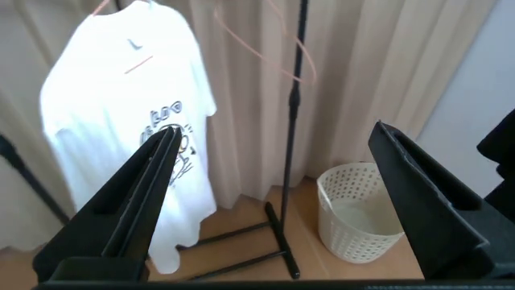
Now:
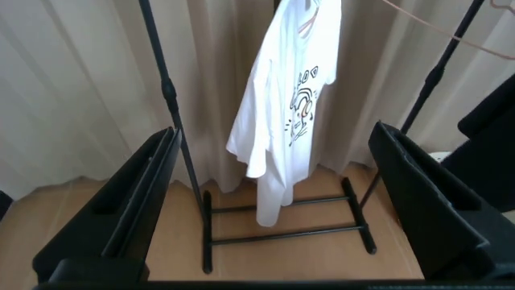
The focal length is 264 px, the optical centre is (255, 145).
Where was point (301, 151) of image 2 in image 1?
[192, 187]
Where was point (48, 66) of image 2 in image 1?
out of view
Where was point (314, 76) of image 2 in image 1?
[177, 111]
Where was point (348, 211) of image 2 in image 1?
[272, 237]
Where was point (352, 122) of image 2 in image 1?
[256, 149]
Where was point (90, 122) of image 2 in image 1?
out of view
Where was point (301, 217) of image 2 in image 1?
[224, 252]
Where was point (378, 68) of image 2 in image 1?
[261, 95]
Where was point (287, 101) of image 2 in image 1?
[135, 141]
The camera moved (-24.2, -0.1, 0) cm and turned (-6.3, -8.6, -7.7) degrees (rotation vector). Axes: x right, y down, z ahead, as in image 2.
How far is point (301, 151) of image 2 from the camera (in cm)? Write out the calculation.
Match in image 1: (192, 187)
Lens distortion: small
Without the rotation = (192, 187) rotated by (6.3, 8.6, 7.7) degrees = (230, 151)
Shift in x = 230 − 301 = -71 px
Pixels from centre = 230 − 255 = -25 px
Depth = (focal length × move right − pixels from centre × move ahead) / shift = (264 × (-24.2) − (-25) × 0) / (-71) = (-6388.8 − 0) / (-71) = -6388.8 / (-71) = 90.0 cm
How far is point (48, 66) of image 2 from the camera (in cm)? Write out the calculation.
Match in image 1: out of view, so can't triangulate
Estimated depth ≈ 89.5 cm
